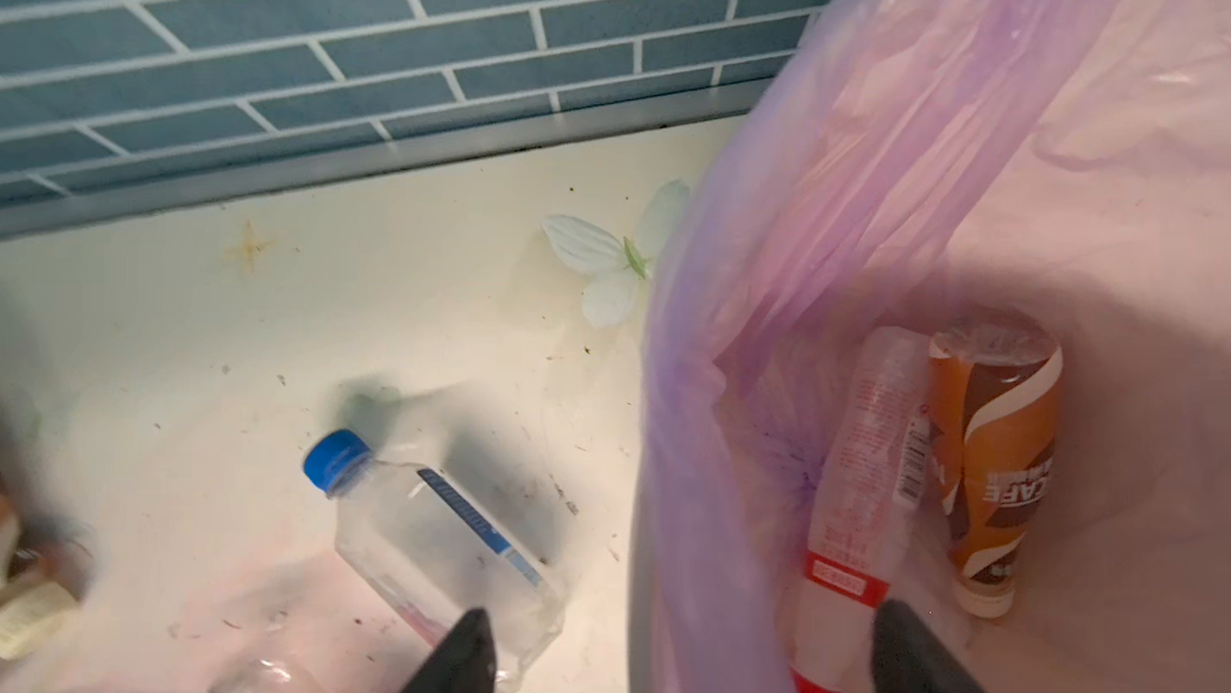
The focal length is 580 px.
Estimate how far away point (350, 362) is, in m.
0.375
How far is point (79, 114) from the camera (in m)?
0.345
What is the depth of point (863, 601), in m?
0.317
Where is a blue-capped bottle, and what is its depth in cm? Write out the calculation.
Position in the image: (458, 552)
Edges: (315, 445), (539, 653)
Size in pixels = √((539 - 315)² + (653 - 445)²) = 306 px
Real size ≈ 17.0 cm
Distance = focal length · real size / size in pixels = 580 · 17.0 / 306 = 32.2 cm
